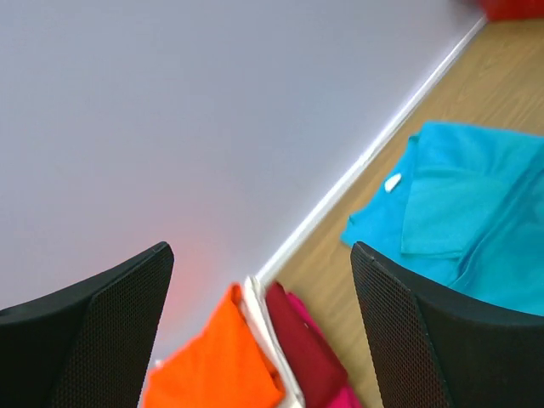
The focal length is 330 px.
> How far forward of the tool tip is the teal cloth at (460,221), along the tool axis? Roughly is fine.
0.15 metres
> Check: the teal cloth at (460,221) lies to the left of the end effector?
nope
